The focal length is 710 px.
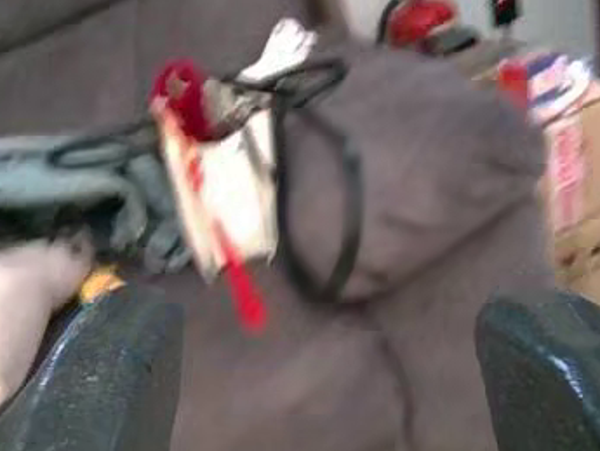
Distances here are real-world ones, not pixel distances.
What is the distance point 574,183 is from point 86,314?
104.1 centimetres

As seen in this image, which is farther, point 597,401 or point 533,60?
point 533,60

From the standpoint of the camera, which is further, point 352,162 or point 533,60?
point 533,60

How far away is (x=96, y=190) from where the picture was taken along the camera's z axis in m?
0.870

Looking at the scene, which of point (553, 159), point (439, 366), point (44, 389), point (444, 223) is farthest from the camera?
point (553, 159)

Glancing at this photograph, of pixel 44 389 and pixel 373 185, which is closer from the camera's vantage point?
pixel 44 389

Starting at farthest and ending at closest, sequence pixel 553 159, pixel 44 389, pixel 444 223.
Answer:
pixel 553 159, pixel 444 223, pixel 44 389

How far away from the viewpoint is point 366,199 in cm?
72.1

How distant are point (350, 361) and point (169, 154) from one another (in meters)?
0.311

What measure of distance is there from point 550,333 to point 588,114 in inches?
39.56

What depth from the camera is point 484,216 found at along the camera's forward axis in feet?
2.382

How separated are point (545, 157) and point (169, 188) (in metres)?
0.446

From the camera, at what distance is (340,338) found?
76.6 cm

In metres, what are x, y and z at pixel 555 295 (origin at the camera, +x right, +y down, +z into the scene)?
(0.032, 0.009, 0.090)

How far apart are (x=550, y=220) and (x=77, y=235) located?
2.182 ft

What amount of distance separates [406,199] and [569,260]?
0.488 m

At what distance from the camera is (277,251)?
0.840m

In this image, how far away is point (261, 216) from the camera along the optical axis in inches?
33.42

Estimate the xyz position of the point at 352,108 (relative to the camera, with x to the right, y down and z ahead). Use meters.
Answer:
(0.060, -0.135, 0.836)

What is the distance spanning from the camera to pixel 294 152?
848 millimetres

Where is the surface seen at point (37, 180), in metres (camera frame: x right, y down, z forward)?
(-0.322, -0.055, 0.861)

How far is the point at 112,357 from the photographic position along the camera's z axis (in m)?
0.072

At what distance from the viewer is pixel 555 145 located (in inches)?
39.36
